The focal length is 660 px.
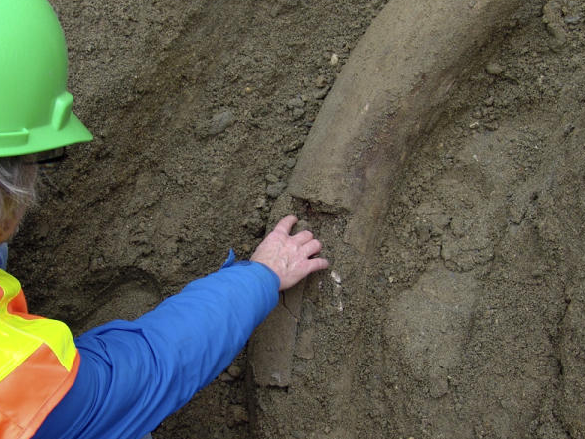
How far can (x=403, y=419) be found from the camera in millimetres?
1931

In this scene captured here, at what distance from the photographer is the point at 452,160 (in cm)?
206

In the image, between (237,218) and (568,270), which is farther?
(237,218)

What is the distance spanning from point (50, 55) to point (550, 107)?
141 cm

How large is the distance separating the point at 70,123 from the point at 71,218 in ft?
2.44

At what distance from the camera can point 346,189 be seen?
197 centimetres

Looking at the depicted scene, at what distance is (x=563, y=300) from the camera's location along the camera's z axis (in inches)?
71.3

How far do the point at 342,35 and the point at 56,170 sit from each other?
102cm

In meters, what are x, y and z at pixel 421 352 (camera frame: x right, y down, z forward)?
(0.38, 0.39, 1.94)

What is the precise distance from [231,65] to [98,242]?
2.42 ft

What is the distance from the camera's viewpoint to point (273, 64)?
7.29ft

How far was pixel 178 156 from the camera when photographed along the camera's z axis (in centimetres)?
220

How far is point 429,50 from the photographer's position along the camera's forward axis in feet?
6.40

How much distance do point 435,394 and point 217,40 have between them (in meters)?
1.31

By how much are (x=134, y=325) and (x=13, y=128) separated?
1.78ft

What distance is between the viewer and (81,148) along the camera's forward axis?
2030mm

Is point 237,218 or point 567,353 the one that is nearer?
point 567,353

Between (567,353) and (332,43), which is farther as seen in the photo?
(332,43)

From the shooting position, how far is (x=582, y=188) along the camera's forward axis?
70.9 inches

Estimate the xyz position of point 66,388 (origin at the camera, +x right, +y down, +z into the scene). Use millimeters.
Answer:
(-440, 329, 1234)

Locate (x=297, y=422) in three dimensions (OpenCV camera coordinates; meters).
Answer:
(0.01, 0.60, 1.93)
